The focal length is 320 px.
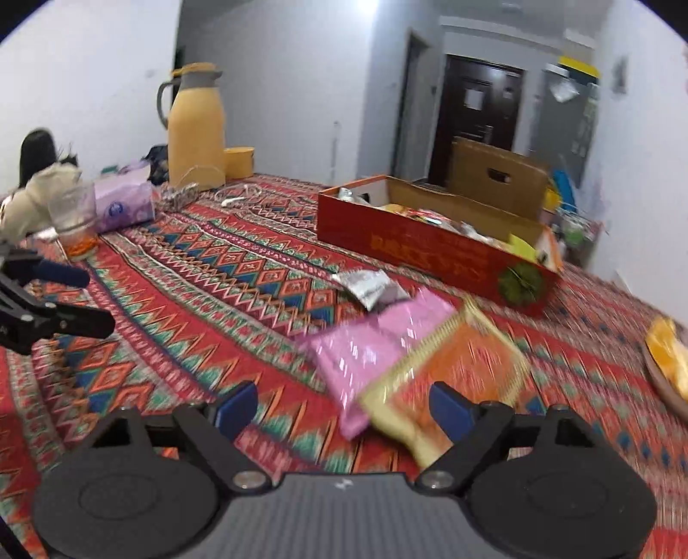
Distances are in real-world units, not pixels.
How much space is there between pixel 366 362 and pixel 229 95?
3990 millimetres

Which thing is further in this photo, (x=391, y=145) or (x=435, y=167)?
(x=435, y=167)

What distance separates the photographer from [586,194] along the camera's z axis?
6.137 ft

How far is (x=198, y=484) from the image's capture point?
50 millimetres

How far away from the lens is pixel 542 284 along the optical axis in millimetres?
320

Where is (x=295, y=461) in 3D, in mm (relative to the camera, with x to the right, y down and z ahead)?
(-32, 95, 184)

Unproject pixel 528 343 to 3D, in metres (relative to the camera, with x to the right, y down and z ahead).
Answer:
(0.197, 0.036, 0.306)

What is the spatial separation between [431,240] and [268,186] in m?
0.488

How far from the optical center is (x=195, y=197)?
1.926 feet

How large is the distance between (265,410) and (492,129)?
490.8 cm

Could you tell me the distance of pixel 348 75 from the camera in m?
2.291

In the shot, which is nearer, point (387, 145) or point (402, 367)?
point (402, 367)

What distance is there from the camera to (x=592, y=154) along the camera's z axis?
184.7 cm

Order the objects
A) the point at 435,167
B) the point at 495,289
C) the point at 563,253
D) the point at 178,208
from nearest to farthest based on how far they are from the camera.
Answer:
the point at 495,289 < the point at 178,208 < the point at 563,253 < the point at 435,167

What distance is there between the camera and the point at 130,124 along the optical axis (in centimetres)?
186.8

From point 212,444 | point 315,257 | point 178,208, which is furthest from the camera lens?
point 178,208

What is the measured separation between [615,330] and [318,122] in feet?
9.943

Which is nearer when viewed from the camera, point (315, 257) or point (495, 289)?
point (495, 289)

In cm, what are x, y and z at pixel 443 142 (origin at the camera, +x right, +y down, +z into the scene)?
(146.2, -253.4, 416.3)

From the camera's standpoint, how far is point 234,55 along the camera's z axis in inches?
103.68

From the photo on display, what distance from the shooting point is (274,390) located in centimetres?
23.0

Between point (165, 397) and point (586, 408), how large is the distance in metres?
0.366

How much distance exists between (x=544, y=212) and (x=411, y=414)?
8.472 ft
